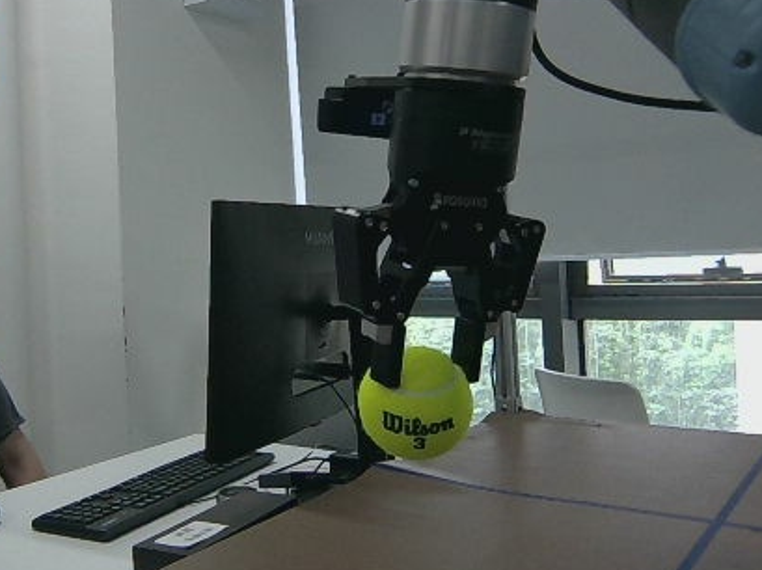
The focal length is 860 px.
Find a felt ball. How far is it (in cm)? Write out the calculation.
Pixel: (418, 420)
Edges: (369, 436), (464, 374)
Apparent size = sqrt((464 - 369)^2 + (436 - 374)^2) = 113 px
Physical size ≈ 7.1 cm
Depth = focal length * physical size / apparent size = 860 * 7.1 / 113 = 54.0 cm
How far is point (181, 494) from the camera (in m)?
1.29
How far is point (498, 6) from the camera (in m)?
0.47
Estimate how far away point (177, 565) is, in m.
0.80
